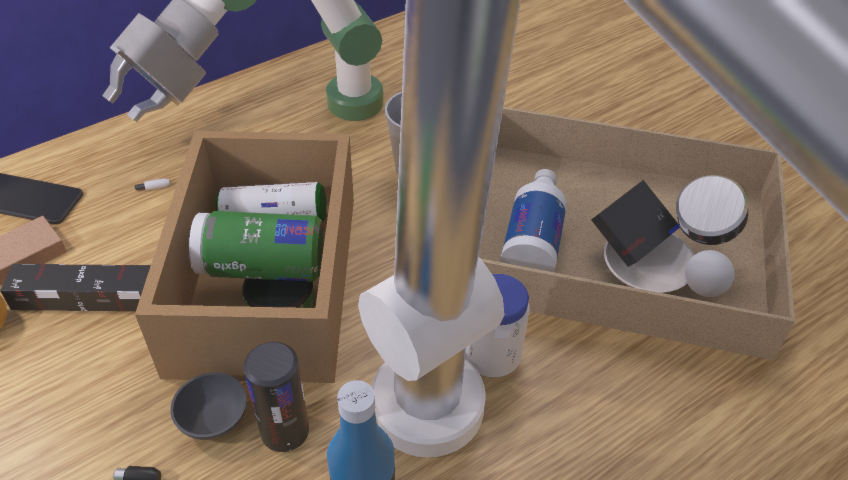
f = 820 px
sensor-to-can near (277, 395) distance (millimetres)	797
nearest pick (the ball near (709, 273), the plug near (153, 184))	ball
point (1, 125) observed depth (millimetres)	1396
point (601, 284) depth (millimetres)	950
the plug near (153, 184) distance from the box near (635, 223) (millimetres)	657
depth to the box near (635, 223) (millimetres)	1040
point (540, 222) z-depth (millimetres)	1022
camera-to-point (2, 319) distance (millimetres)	964
